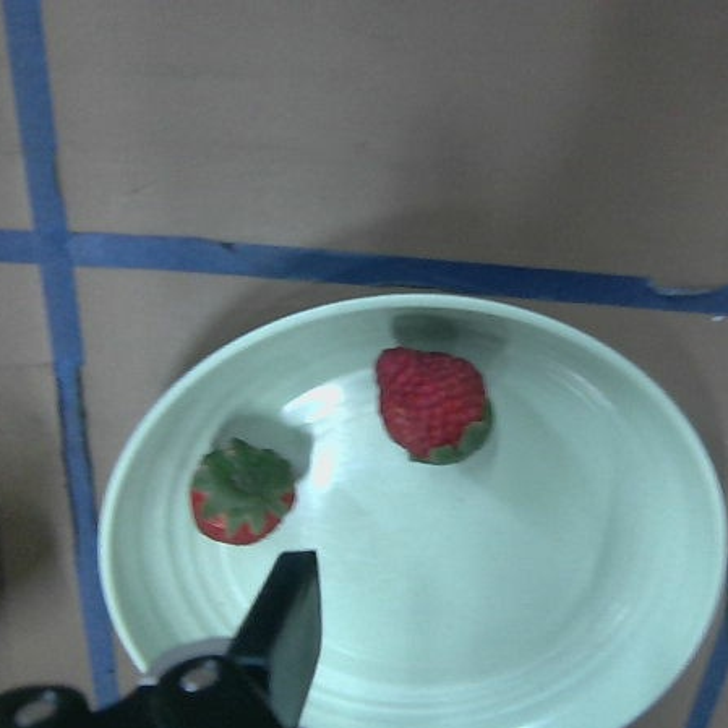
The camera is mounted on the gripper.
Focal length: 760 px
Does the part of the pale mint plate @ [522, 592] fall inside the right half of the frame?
Yes
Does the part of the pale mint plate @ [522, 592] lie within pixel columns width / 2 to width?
Yes
